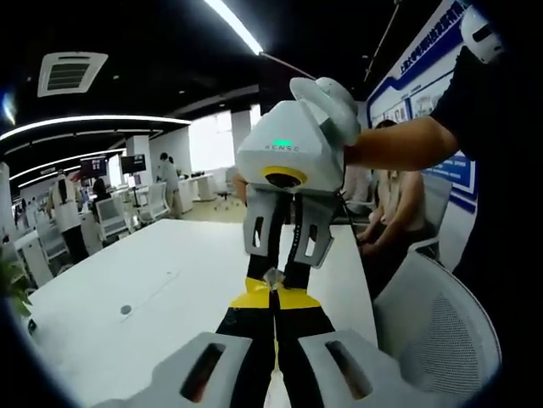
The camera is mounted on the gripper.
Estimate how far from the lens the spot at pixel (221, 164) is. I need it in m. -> 5.16 m
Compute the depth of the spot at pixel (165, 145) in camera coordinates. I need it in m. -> 5.29 m
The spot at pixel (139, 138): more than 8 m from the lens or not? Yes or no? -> no
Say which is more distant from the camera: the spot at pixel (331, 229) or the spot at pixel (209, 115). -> the spot at pixel (209, 115)
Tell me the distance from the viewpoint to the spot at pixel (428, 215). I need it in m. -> 0.87 m
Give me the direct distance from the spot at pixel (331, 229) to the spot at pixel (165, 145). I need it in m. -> 6.49 m
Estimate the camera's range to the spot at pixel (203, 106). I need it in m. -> 4.08 m
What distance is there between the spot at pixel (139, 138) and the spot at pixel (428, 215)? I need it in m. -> 7.29 m
